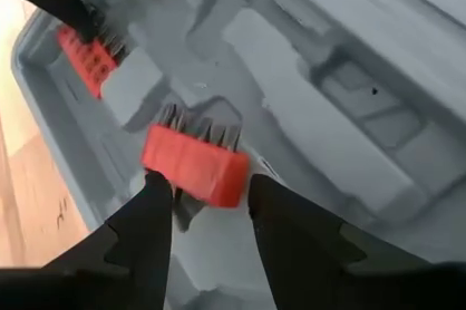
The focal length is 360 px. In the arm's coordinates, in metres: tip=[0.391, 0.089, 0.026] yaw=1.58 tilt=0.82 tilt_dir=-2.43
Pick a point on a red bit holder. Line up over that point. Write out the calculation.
Red bit holder: pixel (195, 163)
Spot straight below the gripper: (237, 195)
Error right in the picture ≈ -0.015 m
Error up in the picture ≈ 0.011 m
Picture right, in the arm's axes = (cos(yaw), sin(yaw)) = (cos(1.58), sin(1.58)) = (-0.009, 1.000)
Picture up, in the arm's axes = (-sin(yaw), cos(yaw)) = (-1.000, -0.009)
Move = error right × picture right + error up × picture up = -0.015 × (-0.009, 1.000) + 0.011 × (-1.000, -0.009) = (-0.011, -0.015) m
Goal = tip + move = (0.391, 0.089) + (-0.011, -0.015) = (0.380, 0.074) m
Length of the move = √((-0.011)² + (-0.015)²) = 0.019 m
Already lined up (within 0.02 m)? 0.019 < 0.02, so yes
